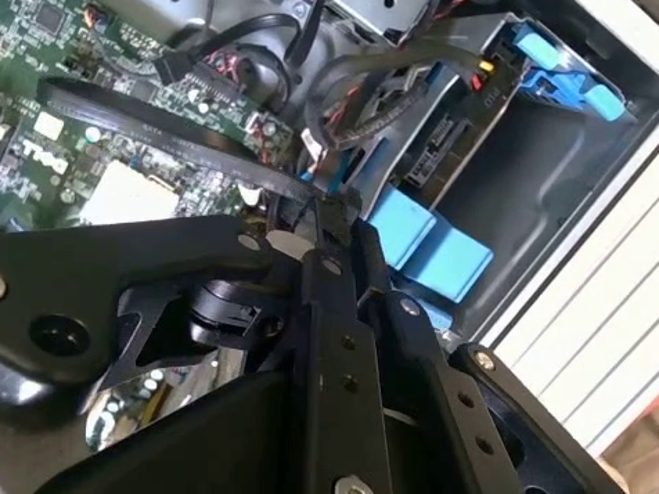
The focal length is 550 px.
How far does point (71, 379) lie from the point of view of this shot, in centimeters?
From where the picture was taken, point (71, 379) is about 6.4 cm away.
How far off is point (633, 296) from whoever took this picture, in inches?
Seen from the camera, point (633, 296) lies at a depth of 16.7 in.
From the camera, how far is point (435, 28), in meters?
From where the picture was taken, point (435, 28) is about 0.246 m away.
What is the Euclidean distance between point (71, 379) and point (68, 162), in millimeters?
Point (71, 379) and point (68, 162) sit about 291 mm from each other.
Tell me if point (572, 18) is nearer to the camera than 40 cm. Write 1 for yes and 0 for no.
1
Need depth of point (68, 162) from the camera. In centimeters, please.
The depth of point (68, 162) is 31.9 cm.
